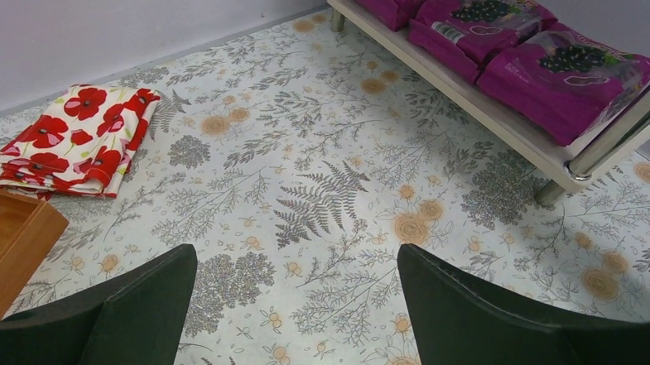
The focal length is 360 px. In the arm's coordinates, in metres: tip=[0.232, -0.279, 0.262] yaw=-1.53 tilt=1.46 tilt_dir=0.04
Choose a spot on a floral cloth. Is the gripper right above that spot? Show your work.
Floral cloth: pixel (69, 155)
Going straight down, the gripper lands at: (291, 358)
Offset right in the image ≈ -0.297 m
Offset up in the image ≈ 0.236 m
Image right, in the arm's axes = (cos(yaw), sin(yaw)) = (cos(-1.53), sin(-1.53)) = (0.041, -0.999)
Image up, in the arm's axes = (-sin(yaw), cos(yaw)) = (0.999, 0.041)
Move = offset right × image right + offset up × image up = -0.297 × (0.041, -0.999) + 0.236 × (0.999, 0.041) = (0.224, 0.306) m
New position = tip + move = (0.232, -0.279) + (0.224, 0.306) = (0.456, 0.027) m
Length of the move = √(0.224² + 0.306²) = 0.379 m
Lined up (within 0.02 m)? 0.379 ≥ 0.02, so no
